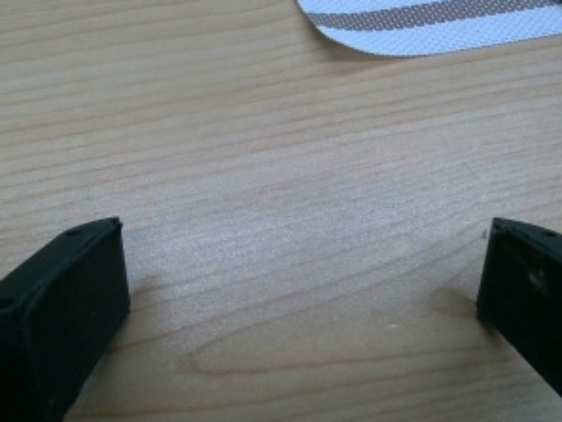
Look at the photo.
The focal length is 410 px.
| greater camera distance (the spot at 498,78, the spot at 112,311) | spot at 498,78 |
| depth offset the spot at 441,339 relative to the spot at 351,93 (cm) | -3.5 |
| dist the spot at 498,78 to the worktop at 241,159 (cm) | 9.0 |
